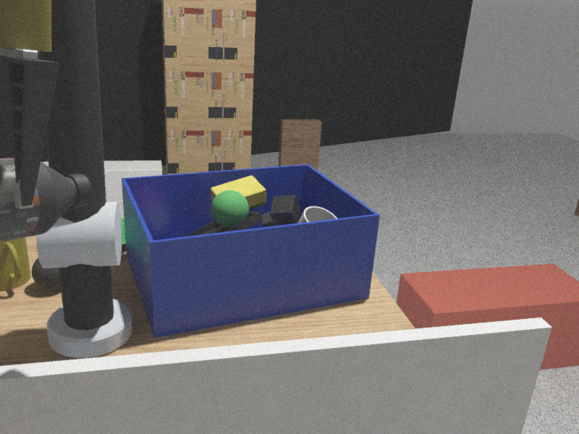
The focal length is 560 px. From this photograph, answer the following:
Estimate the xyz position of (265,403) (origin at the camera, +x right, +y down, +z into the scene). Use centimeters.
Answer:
(-2.5, 19.9, 59.1)

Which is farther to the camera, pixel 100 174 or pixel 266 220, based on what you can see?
pixel 266 220

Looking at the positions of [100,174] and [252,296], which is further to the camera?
[252,296]

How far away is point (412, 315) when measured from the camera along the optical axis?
7.478 feet

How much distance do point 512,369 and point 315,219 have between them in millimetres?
492

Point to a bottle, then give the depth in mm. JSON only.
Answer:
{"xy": [45, 200], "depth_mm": 444}

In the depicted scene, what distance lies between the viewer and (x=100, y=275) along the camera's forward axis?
32.52 inches

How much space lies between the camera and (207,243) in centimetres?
86.7

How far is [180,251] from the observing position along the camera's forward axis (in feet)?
2.800

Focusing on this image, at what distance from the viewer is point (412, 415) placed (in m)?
0.648

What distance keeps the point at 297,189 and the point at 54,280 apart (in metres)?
0.533

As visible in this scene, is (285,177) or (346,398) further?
(285,177)

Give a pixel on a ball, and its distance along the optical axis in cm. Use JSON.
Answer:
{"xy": [229, 208], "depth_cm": 98.0}

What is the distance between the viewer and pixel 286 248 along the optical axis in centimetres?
93.0

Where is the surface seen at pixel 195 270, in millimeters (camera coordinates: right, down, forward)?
(-148, 84, 877)

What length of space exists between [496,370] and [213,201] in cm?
55.4

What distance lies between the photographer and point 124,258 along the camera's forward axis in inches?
44.72

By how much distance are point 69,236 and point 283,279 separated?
1.160 ft

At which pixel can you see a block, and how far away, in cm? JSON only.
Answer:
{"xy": [285, 210], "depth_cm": 103.5}

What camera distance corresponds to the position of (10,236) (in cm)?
43.8

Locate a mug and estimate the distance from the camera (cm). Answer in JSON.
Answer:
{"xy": [14, 264], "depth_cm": 95.6}
